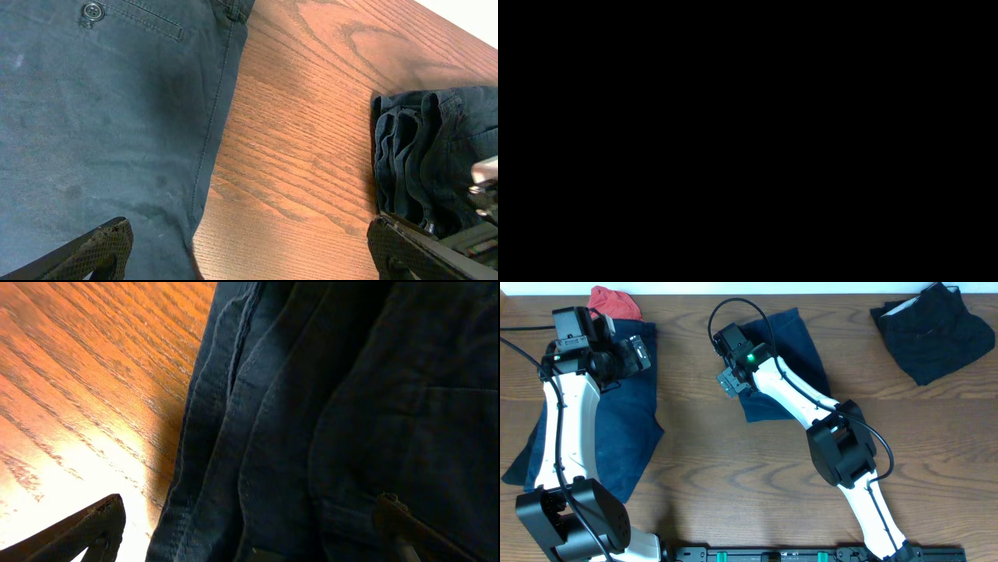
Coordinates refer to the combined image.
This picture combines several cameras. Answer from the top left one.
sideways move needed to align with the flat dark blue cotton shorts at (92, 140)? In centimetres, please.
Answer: left: 12
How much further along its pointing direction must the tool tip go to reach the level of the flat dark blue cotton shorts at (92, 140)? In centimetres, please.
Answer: 10
